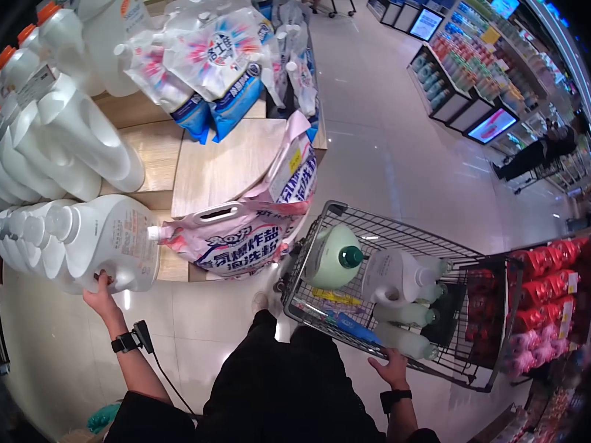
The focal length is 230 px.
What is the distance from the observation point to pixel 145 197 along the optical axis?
1.649 feet

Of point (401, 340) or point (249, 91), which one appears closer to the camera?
point (249, 91)

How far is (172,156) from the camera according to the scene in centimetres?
45.4

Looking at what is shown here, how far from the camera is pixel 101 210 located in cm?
30.3

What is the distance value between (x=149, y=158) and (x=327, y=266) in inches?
21.47

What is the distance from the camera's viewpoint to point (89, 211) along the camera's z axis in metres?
0.280

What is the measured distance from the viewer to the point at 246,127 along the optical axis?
19.64 inches

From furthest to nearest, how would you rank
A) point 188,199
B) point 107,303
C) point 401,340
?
1. point 401,340
2. point 188,199
3. point 107,303

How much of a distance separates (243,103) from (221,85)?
8.4 centimetres

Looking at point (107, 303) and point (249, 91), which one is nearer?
point (107, 303)

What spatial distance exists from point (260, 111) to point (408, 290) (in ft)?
2.277

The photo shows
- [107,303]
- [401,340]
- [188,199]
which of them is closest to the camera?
[107,303]

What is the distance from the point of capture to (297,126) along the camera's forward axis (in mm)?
511

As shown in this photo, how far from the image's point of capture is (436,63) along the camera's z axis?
1740 mm

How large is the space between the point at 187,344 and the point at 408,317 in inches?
50.76

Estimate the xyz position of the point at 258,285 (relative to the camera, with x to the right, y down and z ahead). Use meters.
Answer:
(-0.223, 0.381, 1.314)

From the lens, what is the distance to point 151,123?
47.8cm

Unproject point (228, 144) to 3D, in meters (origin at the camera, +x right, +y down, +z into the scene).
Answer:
(-0.151, -0.176, 0.481)

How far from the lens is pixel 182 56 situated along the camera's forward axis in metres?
0.293

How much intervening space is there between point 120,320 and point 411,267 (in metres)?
0.823

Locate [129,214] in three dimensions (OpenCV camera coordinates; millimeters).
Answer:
(-355, -19, 392)

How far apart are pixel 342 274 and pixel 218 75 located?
589 mm
